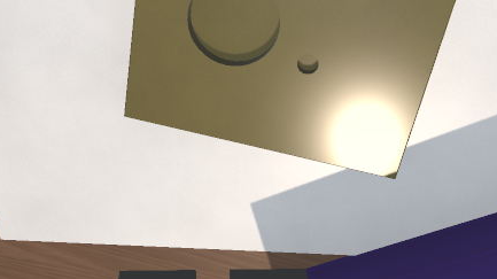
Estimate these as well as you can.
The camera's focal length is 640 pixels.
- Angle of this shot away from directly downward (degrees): 28
